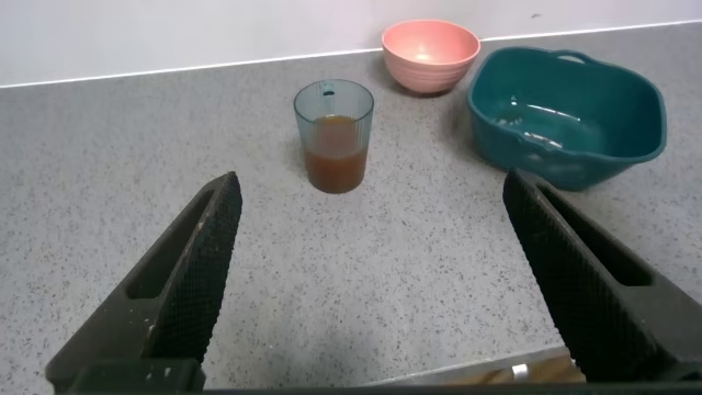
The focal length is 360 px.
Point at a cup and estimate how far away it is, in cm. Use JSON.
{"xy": [333, 134], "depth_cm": 35.8}
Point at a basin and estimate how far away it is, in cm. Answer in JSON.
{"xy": [567, 113], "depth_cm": 51.2}
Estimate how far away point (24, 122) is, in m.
0.534
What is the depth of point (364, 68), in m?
0.635
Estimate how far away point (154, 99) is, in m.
0.573
